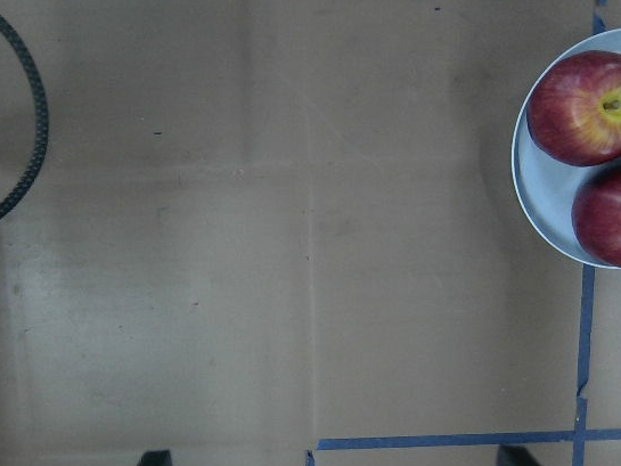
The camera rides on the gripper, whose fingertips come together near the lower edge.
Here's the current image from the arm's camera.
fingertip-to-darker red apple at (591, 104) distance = 0.32 m.
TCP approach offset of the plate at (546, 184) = 0.27 m.
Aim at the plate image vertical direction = Up.
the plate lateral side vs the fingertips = Right.
